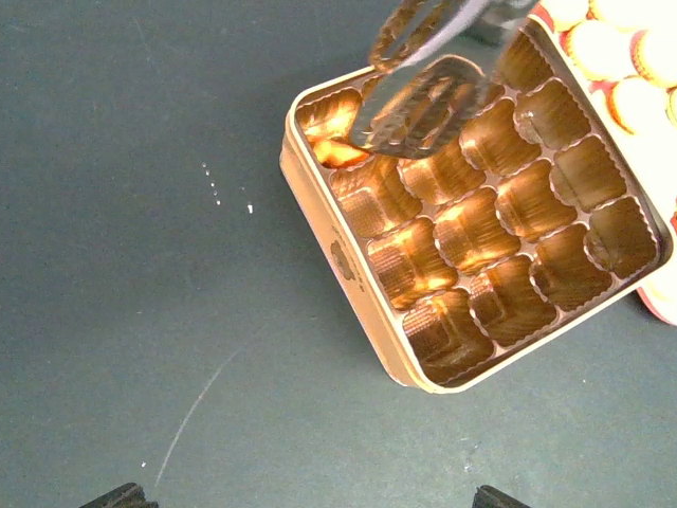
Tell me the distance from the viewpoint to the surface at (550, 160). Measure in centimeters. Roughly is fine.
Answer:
28 centimeters
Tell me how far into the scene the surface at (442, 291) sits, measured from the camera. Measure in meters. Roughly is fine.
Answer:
0.26 meters
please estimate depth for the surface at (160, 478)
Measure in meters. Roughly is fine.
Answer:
0.25 meters
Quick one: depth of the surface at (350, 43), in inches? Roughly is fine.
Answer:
13 inches
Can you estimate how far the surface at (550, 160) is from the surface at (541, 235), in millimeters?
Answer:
45 millimeters
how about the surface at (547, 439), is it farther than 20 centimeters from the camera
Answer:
yes
